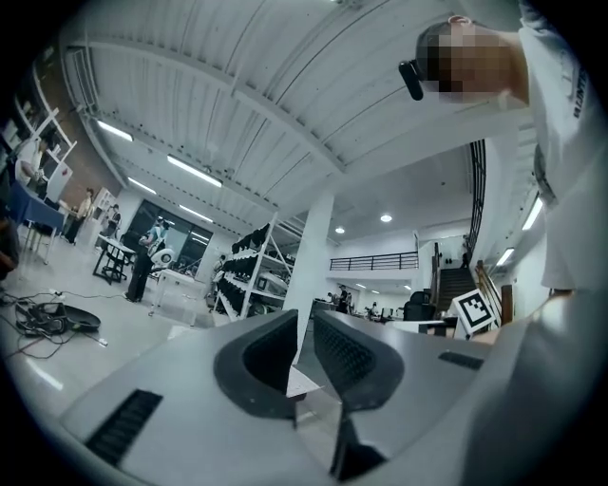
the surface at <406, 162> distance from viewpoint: 138.1 cm.
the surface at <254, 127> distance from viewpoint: 164.6 cm.
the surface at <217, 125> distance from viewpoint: 162.1 cm.
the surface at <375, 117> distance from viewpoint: 120.1 cm.
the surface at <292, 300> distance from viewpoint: 165.1 cm.
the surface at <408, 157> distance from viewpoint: 133.3 cm.
